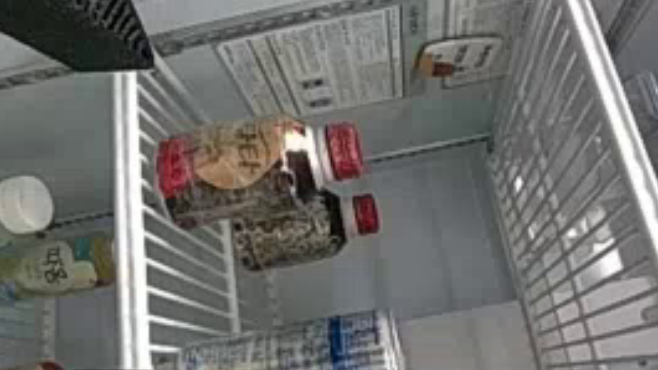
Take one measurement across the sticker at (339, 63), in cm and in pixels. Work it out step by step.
Actual span: about 13.9 cm
Opposite edges: (238, 84), (401, 51)
Span in the image = sqrt((401 - 238)^2 + (84 - 51)^2) = 166 px
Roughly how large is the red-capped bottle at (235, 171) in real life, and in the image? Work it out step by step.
Actual span: about 12.6 cm
Opposite edges: (157, 185), (358, 151)
Span in the image = sqrt((358 - 157)^2 + (185 - 151)^2) = 204 px
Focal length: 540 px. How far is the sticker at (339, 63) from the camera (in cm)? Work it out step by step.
Depth = focal length * actual span / span in the image = 540 * 13.9 / 166 = 45.2 cm
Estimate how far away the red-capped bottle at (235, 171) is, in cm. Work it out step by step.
Depth = focal length * actual span / span in the image = 540 * 12.6 / 204 = 33.4 cm
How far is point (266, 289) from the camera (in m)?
0.611
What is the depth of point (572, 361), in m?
0.473
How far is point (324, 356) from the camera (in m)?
0.308
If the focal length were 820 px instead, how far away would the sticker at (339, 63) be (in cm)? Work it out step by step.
Depth = focal length * actual span / span in the image = 820 * 13.9 / 166 = 68.7 cm
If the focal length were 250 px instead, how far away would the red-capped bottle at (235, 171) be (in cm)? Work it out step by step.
Depth = focal length * actual span / span in the image = 250 * 12.6 / 204 = 15.4 cm
